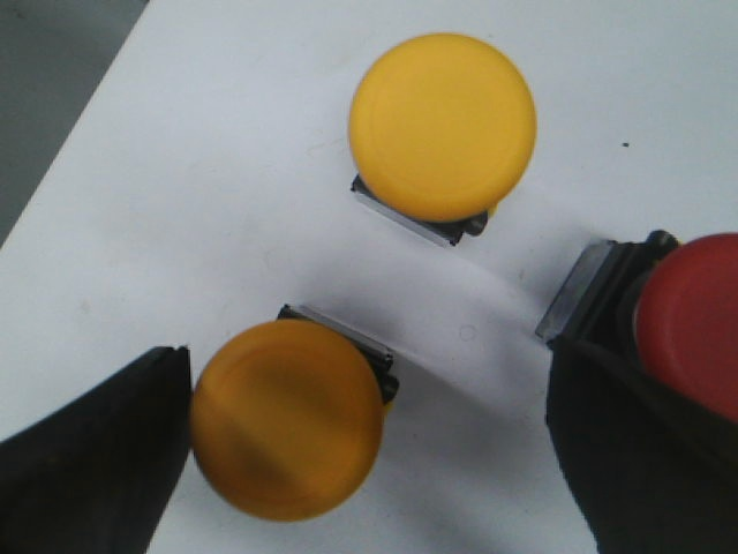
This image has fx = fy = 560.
The spot at x=633, y=94 appears at a camera distance of 0.188 m.
The spot at x=680, y=501 appears at a camera distance of 0.074 m.
The spot at x=200, y=22 appears at a camera distance of 0.195 m.
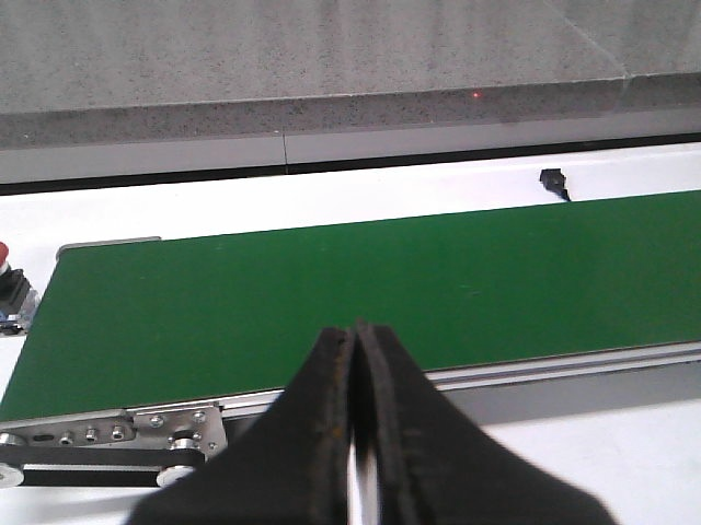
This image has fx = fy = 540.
The spot at x=182, y=482 appears at a camera distance of 0.063 m.
The spot at x=447, y=98 appears at a camera distance of 0.570 m.
The spot at x=151, y=194 appears at a camera distance of 0.589 m.
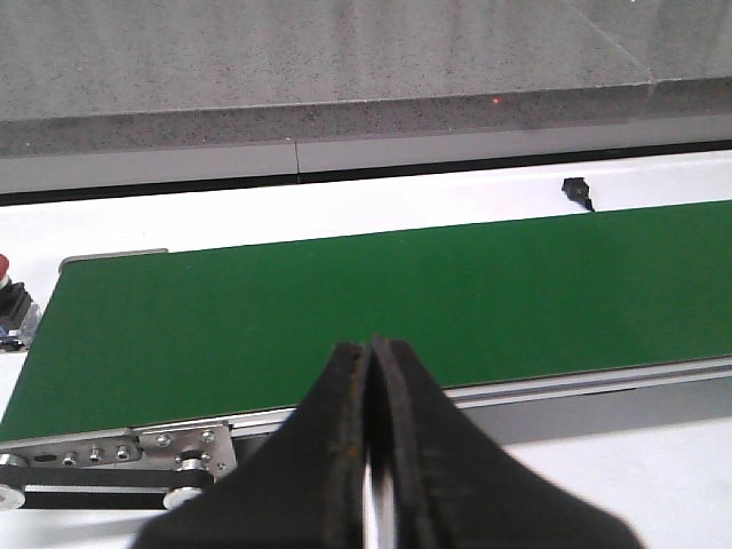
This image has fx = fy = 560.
The spot at x=523, y=96 appears at a camera distance of 0.574 m.
The spot at x=405, y=299 appears at a camera distance of 0.389 m.
The spot at x=430, y=364 appears at a camera distance of 0.348 m.
